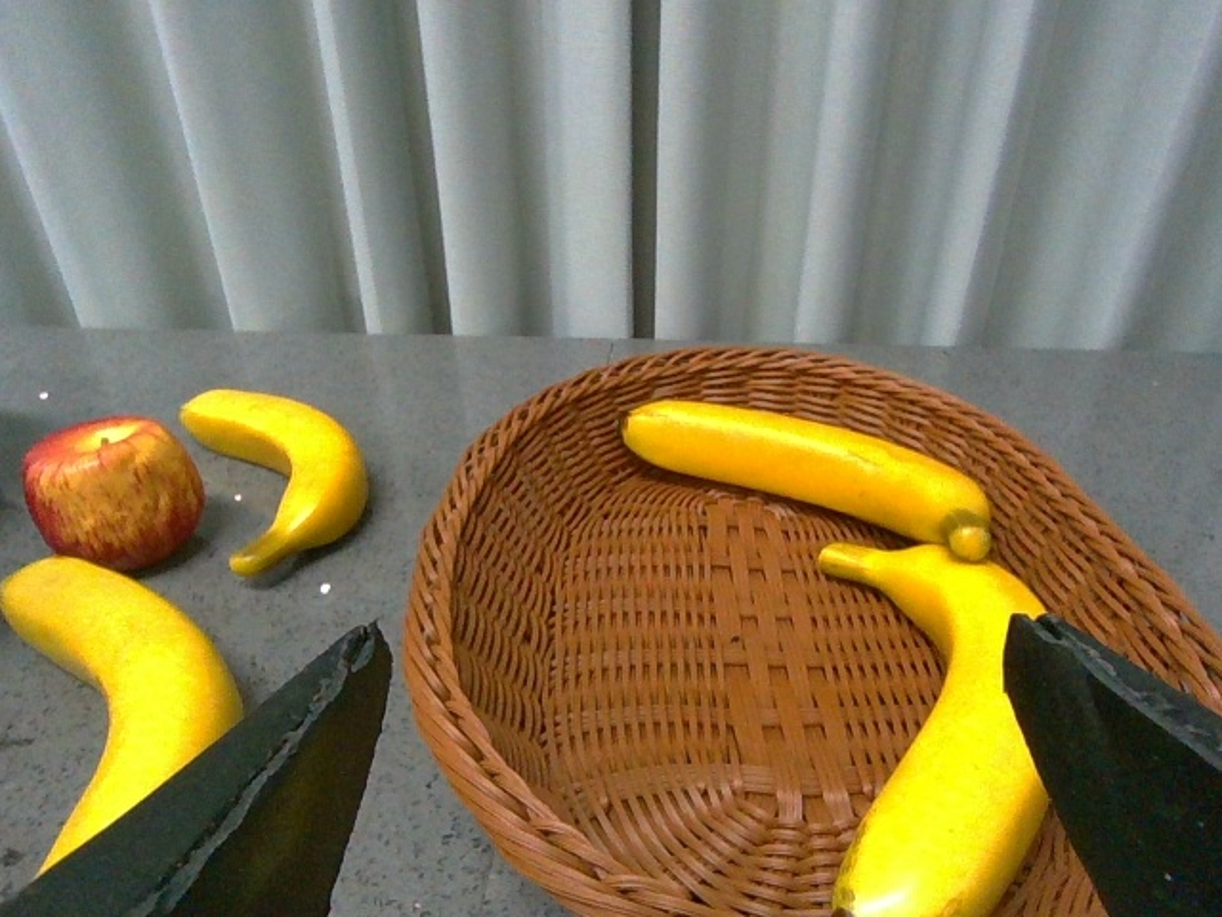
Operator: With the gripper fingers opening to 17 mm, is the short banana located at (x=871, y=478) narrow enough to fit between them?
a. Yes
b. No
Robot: b. No
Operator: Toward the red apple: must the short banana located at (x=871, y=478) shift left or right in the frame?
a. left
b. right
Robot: a. left
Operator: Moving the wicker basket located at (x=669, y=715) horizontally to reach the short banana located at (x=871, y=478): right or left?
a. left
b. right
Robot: b. right
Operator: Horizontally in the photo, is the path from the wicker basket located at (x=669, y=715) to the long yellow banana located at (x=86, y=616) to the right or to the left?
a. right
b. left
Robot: b. left
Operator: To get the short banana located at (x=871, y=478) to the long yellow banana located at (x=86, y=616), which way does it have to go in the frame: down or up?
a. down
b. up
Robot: a. down
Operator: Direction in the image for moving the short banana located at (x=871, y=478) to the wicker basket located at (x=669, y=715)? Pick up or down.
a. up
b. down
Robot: b. down
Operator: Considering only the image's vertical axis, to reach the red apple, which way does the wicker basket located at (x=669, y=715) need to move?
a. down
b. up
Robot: b. up
